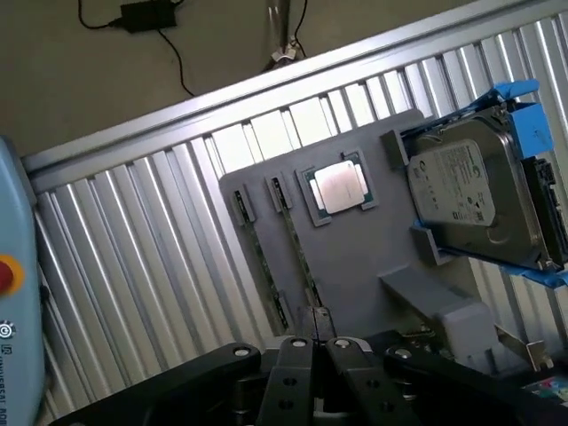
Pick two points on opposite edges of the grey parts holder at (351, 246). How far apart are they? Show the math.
Actual span: about 17.0 cm
Opposite edges: (252, 272), (416, 215)
Span in pixels = sqrt((416 - 252)^2 + (272 - 215)^2) = 174 px
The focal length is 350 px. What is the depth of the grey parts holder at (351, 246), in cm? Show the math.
Distance from the camera = focal length * actual span / span in pixels = 350 * 17.0 / 174 = 34.2 cm
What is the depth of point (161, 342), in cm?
34.8
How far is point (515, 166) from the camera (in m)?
0.192
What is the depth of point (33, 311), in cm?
30.2
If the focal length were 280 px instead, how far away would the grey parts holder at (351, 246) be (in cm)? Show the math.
Distance from the camera = focal length * actual span / span in pixels = 280 * 17.0 / 174 = 27.4 cm
